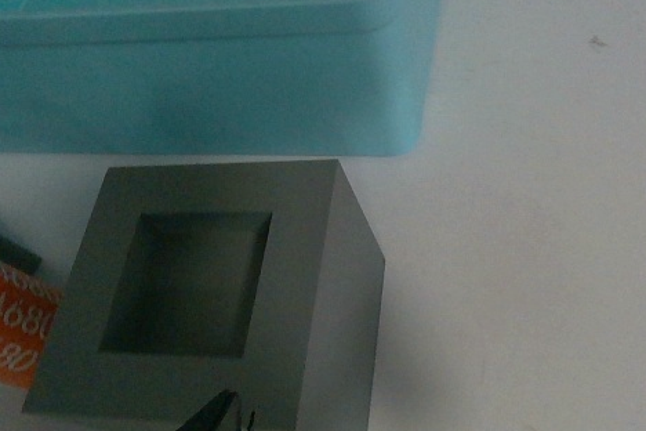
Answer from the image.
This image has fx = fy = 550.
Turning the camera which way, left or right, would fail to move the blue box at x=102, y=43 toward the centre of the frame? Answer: Right.
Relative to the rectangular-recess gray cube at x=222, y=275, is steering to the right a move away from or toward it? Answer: Away from.
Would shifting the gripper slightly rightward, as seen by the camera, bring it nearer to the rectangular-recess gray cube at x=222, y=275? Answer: No.
